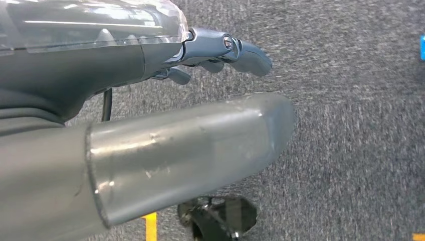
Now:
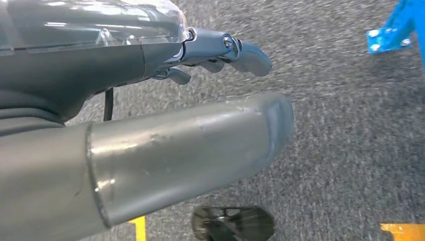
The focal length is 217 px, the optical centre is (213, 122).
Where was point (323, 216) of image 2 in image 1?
[351, 222]
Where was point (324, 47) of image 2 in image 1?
[365, 49]
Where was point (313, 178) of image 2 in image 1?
[344, 184]
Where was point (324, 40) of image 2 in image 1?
[366, 42]
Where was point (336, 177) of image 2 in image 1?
[368, 184]
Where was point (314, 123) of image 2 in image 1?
[349, 127]
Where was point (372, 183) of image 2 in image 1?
[406, 192]
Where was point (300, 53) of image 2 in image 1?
[338, 53]
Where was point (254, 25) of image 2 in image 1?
[289, 19]
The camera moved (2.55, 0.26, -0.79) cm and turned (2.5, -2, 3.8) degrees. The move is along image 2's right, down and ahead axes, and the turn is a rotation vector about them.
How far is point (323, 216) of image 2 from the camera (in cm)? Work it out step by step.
Match in image 1: (351, 222)
Lens distortion: small
Without the rotation = (351, 222) rotated by (-2.5, 2, -3.8) degrees = (372, 226)
Parallax in x = 372 - 323 = 49 px
Pixels from centre = 372 - 213 = 159 px
Depth = (focal length * move right - pixels from centre * move ahead) / parallax = (217 * 2.55 - 159 * (-0.79)) / 49 = (553.35 - (-125.61)) / 49 = 678.96 / 49 = 13.9 cm
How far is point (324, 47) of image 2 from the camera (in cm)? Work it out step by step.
Match in image 1: (365, 49)
Lens distortion: small
Without the rotation = (365, 49) rotated by (-2.5, 2, -3.8) degrees = (369, 48)
Parallax in x = 369 - 324 = 45 px
Pixels from centre = 369 - 213 = 156 px
Depth = (focal length * move right - pixels from centre * move ahead) / parallax = (217 * 2.55 - 156 * (-0.79)) / 45 = (553.35 - (-123.24)) / 45 = 676.59 / 45 = 15.0 cm
